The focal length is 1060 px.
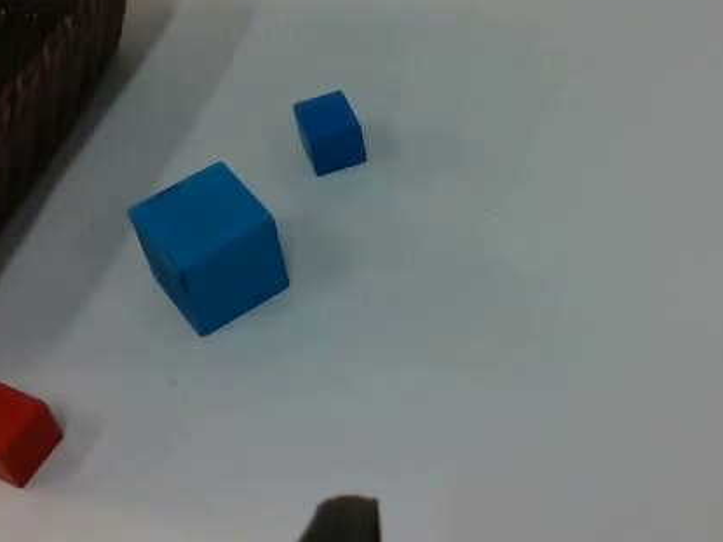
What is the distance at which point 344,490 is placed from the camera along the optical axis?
1.441 feet

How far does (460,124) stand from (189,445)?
0.233 m

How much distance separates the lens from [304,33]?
64.7 cm

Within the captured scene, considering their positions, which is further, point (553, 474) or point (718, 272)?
point (718, 272)

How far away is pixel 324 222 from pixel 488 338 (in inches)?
4.43

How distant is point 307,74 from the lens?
2.036ft

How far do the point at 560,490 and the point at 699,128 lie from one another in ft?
0.765

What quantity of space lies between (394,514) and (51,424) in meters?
0.152

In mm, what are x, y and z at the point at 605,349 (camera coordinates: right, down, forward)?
(110, 35, 471)

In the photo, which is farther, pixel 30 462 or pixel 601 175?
pixel 601 175

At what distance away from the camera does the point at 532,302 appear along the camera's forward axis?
0.493 meters

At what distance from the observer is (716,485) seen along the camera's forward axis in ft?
1.381

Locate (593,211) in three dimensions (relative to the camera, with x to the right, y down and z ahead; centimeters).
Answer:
(11.6, -3.0, 52.7)

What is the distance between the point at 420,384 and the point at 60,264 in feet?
0.647

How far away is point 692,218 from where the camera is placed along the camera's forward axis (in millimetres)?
517

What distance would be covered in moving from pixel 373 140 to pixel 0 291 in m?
0.204

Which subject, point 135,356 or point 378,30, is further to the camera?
point 378,30

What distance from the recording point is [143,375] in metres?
0.490

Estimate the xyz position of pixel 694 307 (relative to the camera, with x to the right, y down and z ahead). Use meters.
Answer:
(0.153, 0.017, 0.481)

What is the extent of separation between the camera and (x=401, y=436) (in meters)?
0.453

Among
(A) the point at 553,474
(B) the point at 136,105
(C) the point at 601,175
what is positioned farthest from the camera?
(B) the point at 136,105

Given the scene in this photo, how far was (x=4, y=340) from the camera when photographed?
513 mm

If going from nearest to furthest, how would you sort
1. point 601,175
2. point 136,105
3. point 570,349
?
point 570,349 < point 601,175 < point 136,105
